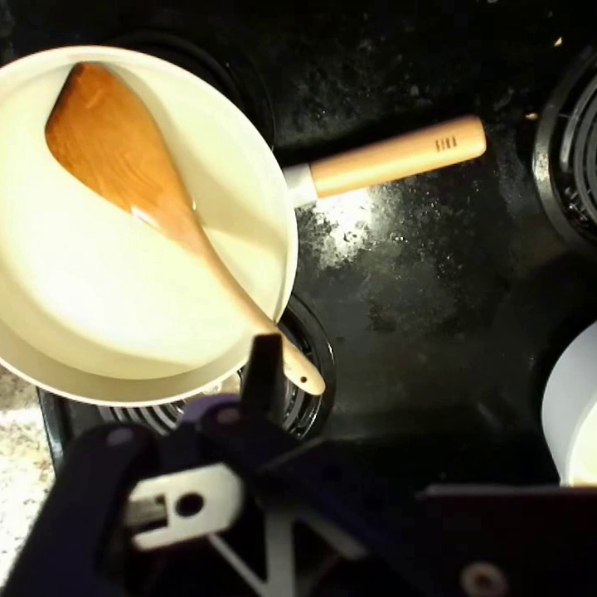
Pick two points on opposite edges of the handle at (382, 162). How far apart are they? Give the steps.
Physical size: about 13.7 cm
Endpoints: (314, 183), (484, 132)
Size in the image = sqrt((484 - 314)^2 + (183 - 132)^2) = 177 px
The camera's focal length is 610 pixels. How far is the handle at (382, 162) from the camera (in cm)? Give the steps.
Depth = focal length * physical size / size in the image = 610 * 13.7 / 177 = 47.2 cm
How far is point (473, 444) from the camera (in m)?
0.634
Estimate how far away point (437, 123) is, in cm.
52.6
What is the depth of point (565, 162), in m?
0.530
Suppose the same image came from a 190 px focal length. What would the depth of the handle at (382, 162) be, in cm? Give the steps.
Depth = focal length * physical size / size in the image = 190 * 13.7 / 177 = 14.7 cm
